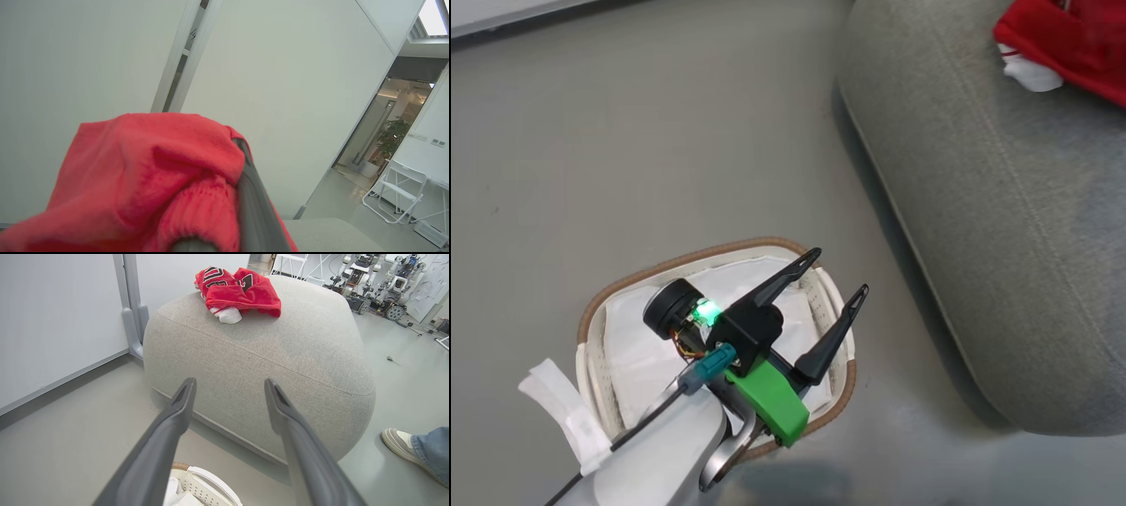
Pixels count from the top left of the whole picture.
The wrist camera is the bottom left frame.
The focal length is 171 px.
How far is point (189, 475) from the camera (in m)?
0.353
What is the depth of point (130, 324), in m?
0.661
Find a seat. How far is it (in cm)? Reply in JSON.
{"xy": [263, 352], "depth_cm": 34.7}
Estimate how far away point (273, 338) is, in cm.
36.4
